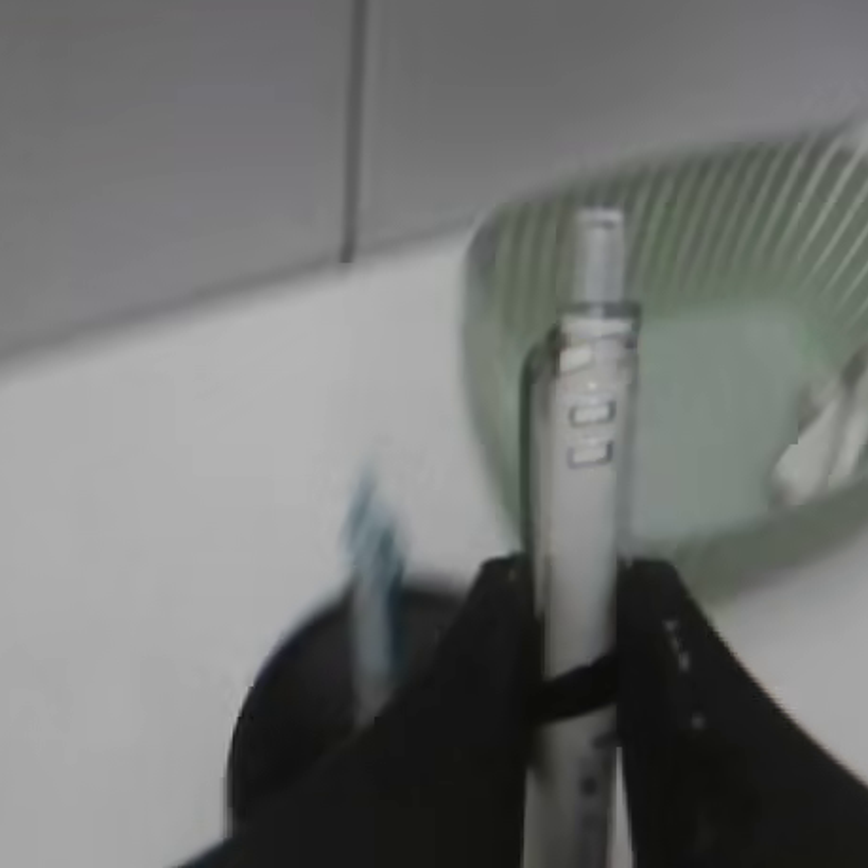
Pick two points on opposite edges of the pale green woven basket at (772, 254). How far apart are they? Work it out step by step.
True size ≈ 18.0 cm
Edges: (683, 157), (807, 553)
Size in the image = √((807 - 683)² + (553 - 157)²) = 415 px
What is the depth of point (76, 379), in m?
0.395
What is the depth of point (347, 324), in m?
0.435
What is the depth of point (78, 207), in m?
0.359
